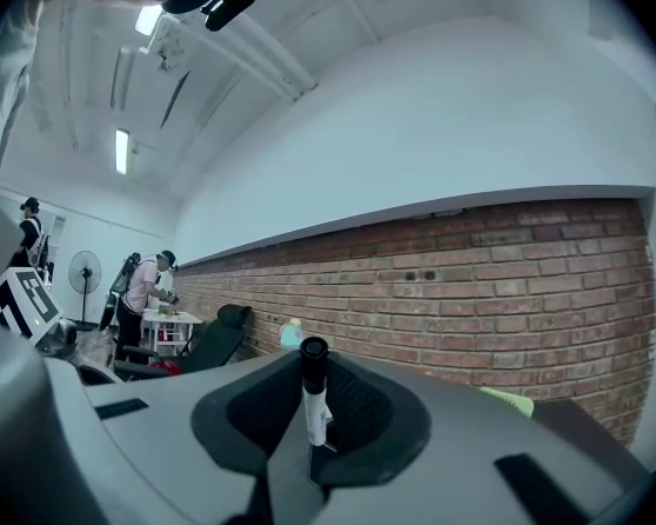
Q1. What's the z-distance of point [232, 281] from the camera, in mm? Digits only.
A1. 1413

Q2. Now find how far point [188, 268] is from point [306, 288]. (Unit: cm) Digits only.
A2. 258.9

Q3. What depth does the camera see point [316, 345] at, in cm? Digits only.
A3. 10.1

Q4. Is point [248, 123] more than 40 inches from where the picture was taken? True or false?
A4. true

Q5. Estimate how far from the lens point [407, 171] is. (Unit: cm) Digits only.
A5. 60.2

